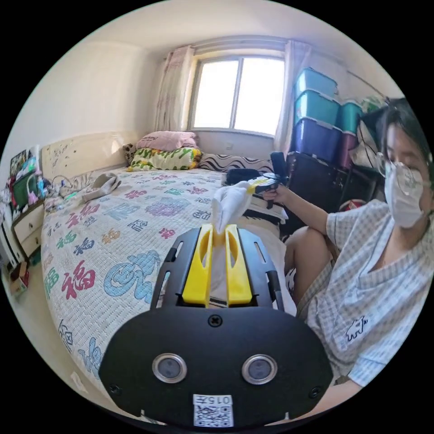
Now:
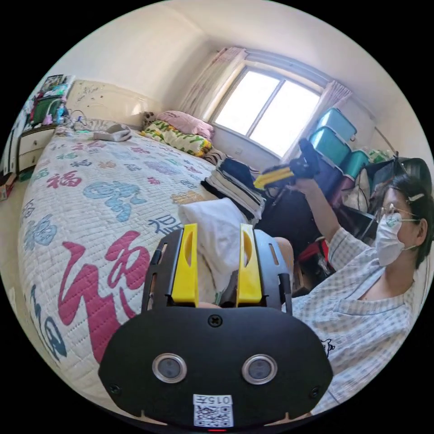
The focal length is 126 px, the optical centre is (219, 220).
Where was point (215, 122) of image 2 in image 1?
[195, 127]
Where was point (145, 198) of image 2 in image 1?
hidden
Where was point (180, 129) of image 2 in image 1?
[164, 149]
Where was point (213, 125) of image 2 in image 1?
[193, 130]
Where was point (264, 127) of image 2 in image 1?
[244, 112]
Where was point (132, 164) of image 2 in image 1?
[136, 221]
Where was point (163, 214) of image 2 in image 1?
hidden
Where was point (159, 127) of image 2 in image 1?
[143, 156]
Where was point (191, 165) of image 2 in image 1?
[193, 185]
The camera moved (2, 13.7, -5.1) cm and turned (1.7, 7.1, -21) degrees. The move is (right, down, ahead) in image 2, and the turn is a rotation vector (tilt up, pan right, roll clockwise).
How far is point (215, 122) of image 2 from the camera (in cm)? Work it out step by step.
Match in image 1: (195, 127)
Lens distortion: too large to triangulate
Depth by eye ~ 212.4 cm
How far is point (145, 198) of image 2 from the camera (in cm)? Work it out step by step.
Match in image 1: hidden, so can't triangulate
Depth by eye ~ 34.9 cm
